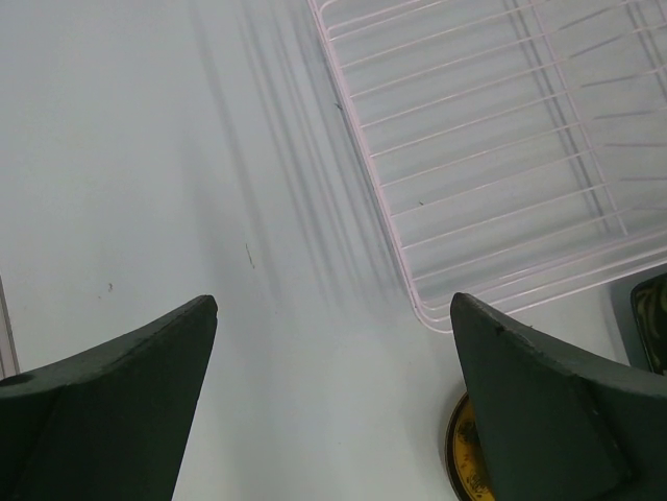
Query: What's the camera depth reading for pixel (252, 262)?
[1] 677 millimetres
[2] 382 millimetres
[3] 215 millimetres
Result: [2] 382 millimetres
Query: What is the true 3D distance from pixel (319, 400) to pixel (347, 84)?
[1] 655 millimetres
[2] 300 millimetres
Result: [2] 300 millimetres
Query: What's the length of the vector from pixel (252, 262) to pixel (398, 197)?
[1] 149 millimetres
[2] 289 millimetres
Result: [1] 149 millimetres
Query: Find the depth of pixel (279, 466).
[1] 820 millimetres
[2] 361 millimetres
[3] 544 millimetres
Result: [2] 361 millimetres
Query: Depth to pixel (398, 197), please.
[1] 383 millimetres
[2] 600 millimetres
Result: [1] 383 millimetres
Query: In this photo, does pixel (347, 84) lie less than 550 millimetres from the point the shot was taken from?
[1] No
[2] Yes
Result: [2] Yes
Query: Based on this photo, what's the distance between pixel (279, 466) and pixel (256, 368)?
[1] 372 millimetres
[2] 181 millimetres
[3] 43 millimetres
[4] 88 millimetres
Result: [4] 88 millimetres
Query: Pixel (256, 368) is how far from the camera?
[1] 371 millimetres
[2] 218 millimetres
[3] 630 millimetres
[4] 1070 millimetres
Result: [1] 371 millimetres
